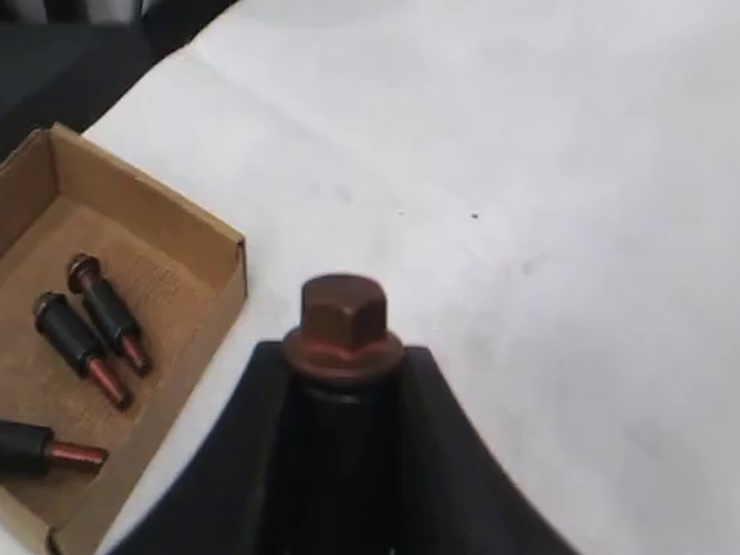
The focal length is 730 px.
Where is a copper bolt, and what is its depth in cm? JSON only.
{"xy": [341, 345], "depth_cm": 10.4}
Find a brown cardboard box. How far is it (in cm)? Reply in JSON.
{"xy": [64, 199], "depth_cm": 37.2}
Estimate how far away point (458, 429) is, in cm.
9.4
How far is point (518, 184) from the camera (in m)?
0.397
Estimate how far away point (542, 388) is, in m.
0.327
